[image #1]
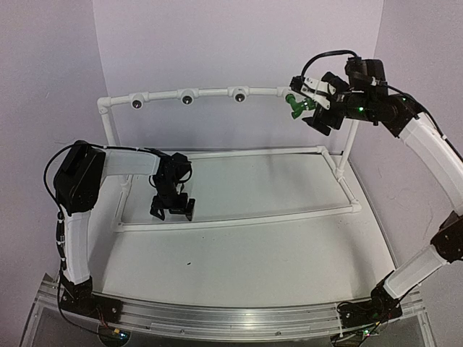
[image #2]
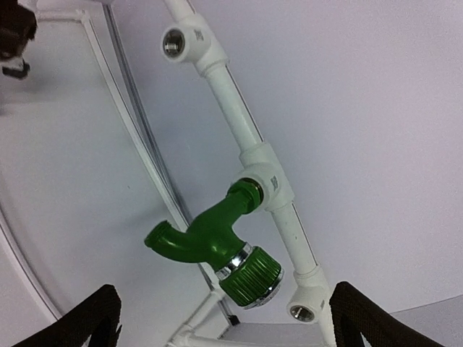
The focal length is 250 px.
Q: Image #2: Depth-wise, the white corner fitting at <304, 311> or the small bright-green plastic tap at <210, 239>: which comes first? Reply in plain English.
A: That would be the small bright-green plastic tap.
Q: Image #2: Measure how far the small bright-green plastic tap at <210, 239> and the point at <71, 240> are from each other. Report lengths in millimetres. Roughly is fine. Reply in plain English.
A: Around 382 millimeters, point to point.
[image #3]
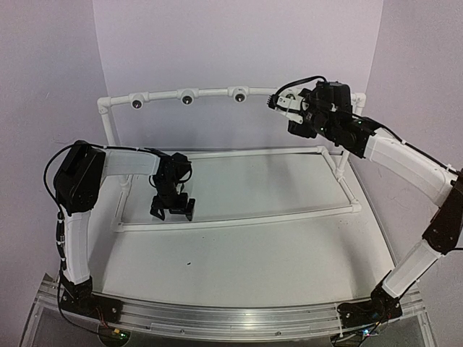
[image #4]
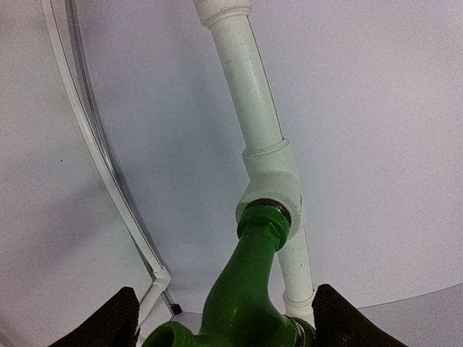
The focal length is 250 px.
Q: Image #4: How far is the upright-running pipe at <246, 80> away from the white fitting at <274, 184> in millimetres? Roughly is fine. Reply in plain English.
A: About 64 millimeters apart.
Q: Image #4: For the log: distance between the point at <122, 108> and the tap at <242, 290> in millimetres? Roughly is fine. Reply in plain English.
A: Roughly 503 millimeters in a straight line.
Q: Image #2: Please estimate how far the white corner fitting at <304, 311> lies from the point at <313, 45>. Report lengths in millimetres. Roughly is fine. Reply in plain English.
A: Straight line: 442 millimeters.
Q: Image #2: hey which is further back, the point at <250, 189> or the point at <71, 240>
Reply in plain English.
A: The farther one is the point at <71, 240>.
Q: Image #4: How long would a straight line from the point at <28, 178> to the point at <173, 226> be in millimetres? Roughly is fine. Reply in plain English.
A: roughly 322 millimeters
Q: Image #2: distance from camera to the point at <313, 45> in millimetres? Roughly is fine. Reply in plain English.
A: The depth is 413 millimeters.
